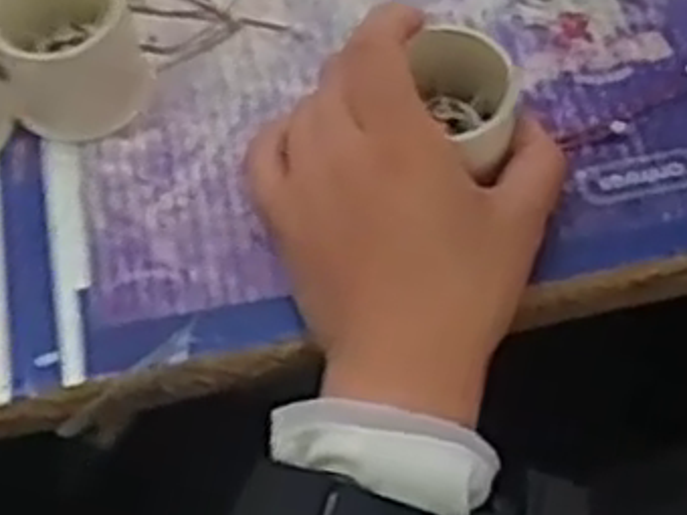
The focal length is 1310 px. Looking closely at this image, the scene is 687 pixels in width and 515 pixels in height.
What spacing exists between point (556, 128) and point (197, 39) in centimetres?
15.0

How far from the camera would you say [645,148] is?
493 mm

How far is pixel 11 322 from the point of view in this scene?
478 mm

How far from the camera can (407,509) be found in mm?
401

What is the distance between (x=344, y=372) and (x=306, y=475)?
0.058 m

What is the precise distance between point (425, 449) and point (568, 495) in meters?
0.055

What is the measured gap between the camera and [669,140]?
49.4cm

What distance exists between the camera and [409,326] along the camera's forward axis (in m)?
0.445

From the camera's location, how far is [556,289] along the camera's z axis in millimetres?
470

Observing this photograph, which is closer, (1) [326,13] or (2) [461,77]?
(2) [461,77]

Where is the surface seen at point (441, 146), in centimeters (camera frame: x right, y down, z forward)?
(3.3, -3.8, 44.3)

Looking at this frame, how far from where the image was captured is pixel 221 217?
49.2cm

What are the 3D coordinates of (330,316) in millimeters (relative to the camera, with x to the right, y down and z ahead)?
(-4, 20, 449)

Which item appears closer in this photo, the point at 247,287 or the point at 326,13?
the point at 247,287

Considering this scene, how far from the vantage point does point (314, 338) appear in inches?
17.94

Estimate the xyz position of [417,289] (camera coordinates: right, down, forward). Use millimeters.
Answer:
(25, 11, 443)

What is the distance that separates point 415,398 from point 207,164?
0.411ft

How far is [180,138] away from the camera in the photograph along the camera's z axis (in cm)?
51.0

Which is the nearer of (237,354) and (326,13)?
(237,354)

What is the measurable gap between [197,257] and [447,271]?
0.322 feet
